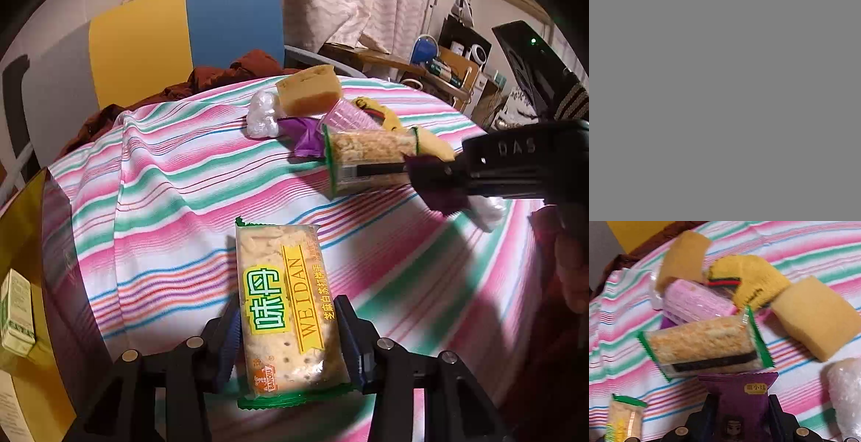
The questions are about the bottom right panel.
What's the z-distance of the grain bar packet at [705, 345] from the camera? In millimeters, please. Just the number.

134

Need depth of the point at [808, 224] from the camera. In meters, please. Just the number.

0.235

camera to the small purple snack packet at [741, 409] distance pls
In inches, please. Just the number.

3.7

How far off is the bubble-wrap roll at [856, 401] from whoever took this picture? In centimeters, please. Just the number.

8.1

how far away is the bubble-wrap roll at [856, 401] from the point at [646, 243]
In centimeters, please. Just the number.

89.7

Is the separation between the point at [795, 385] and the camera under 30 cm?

yes

